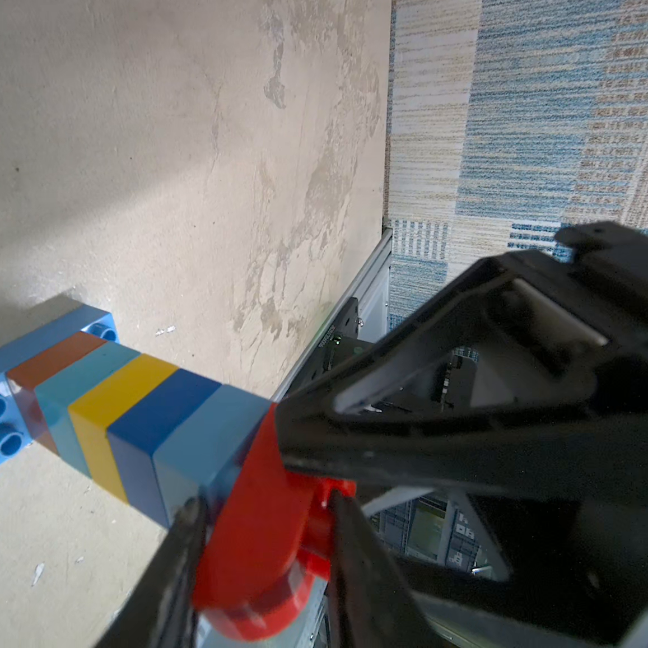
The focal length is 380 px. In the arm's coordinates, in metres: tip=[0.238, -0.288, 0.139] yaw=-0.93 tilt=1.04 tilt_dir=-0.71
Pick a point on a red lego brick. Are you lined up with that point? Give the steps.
Red lego brick: pixel (252, 558)
Spot straight below the gripper: (273, 514)
Gap right in the picture: about -0.014 m
Gap up in the picture: about 0.003 m
Picture right, in the arm's axes = (cos(yaw), sin(yaw)) = (cos(-0.93), sin(-0.93)) = (0.598, -0.802)
Picture up, in the arm's axes = (-sin(yaw), cos(yaw)) = (0.802, 0.598)
Move = gap right * picture right + gap up * picture up = -0.014 * (0.598, -0.802) + 0.003 * (0.802, 0.598) = (-0.006, 0.013) m
New position = tip + move = (0.238, -0.288) + (-0.006, 0.013) = (0.232, -0.275) m
Distance to move = sqrt((-0.006)^2 + 0.013^2) = 0.014 m
Lined up (within 0.02 m)? 0.014 < 0.02, so yes
